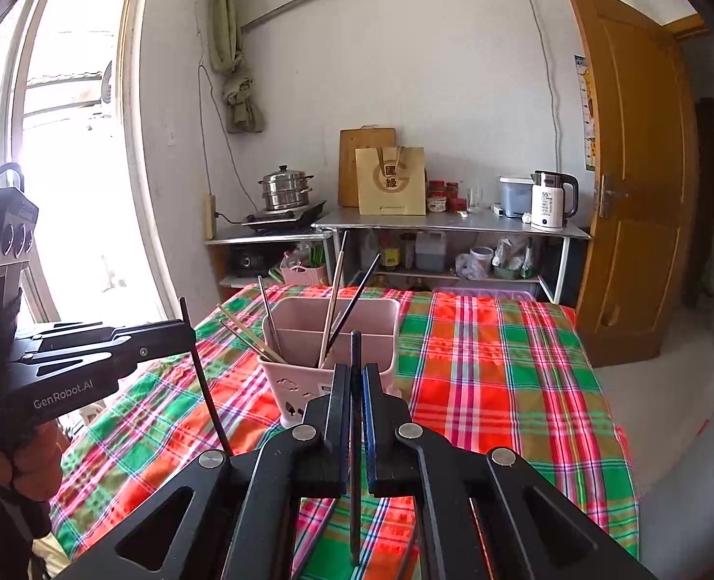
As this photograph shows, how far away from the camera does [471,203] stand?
1359 millimetres

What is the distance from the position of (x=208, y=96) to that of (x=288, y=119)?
0.509 meters

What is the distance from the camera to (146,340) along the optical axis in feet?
0.440

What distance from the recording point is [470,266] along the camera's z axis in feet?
4.784

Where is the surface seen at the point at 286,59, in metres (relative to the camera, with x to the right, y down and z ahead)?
(-0.411, -1.384, 1.359)

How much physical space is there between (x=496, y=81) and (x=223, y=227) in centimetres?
170.9

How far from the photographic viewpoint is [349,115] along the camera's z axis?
4.772ft

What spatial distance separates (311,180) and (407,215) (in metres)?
0.665

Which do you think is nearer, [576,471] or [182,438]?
[576,471]

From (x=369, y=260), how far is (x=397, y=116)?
81.4cm

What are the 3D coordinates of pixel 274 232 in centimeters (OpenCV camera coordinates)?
(-38.8, -27.2, 135.1)

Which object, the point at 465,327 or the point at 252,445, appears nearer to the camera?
the point at 252,445

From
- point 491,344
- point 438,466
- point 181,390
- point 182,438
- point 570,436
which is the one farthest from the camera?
point 491,344

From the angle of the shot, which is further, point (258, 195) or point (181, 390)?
point (258, 195)

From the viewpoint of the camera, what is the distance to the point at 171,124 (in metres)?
1.094

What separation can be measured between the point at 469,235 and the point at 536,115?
797mm

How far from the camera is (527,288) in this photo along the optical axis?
4.579ft

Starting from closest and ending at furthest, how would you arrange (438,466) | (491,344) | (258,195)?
1. (438,466)
2. (491,344)
3. (258,195)

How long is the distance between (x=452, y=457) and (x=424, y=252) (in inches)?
59.53

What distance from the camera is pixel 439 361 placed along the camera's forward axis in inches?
17.38

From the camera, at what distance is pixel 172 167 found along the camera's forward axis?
3.836ft

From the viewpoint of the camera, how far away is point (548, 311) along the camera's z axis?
530 mm

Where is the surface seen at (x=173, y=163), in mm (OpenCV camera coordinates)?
(-895, -629, 1172)
